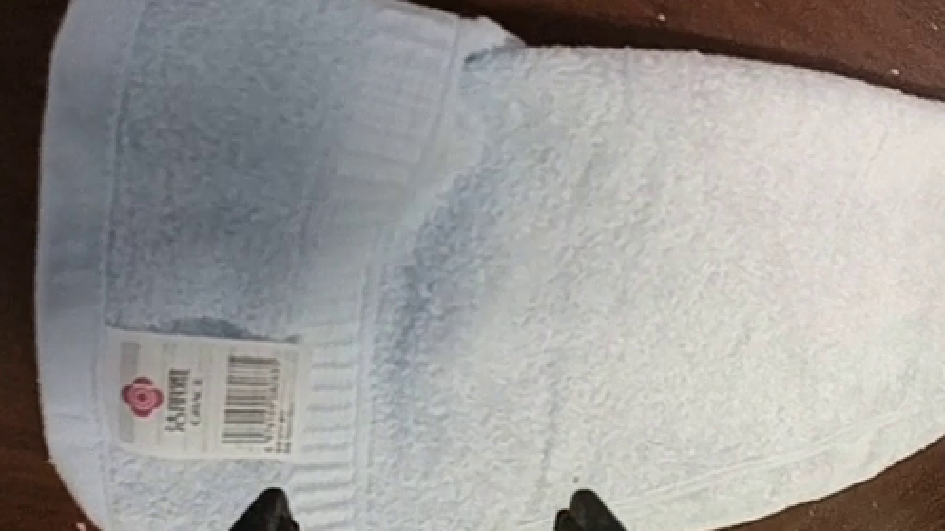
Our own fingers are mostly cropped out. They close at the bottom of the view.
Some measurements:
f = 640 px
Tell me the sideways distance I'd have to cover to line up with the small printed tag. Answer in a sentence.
That's 6 cm to the left.

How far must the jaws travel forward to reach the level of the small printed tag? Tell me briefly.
4 cm ahead.

